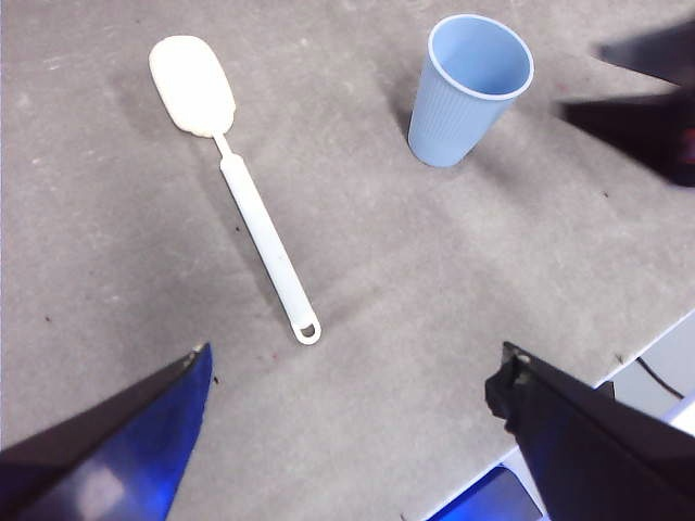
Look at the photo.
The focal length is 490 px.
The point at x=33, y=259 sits fourteen inches from the camera.
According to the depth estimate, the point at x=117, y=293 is fourteen inches from the camera.
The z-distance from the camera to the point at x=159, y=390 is four inches.
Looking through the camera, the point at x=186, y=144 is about seventeen inches away.
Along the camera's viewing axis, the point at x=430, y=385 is fourteen inches out.
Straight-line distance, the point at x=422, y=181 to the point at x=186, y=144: eight inches.
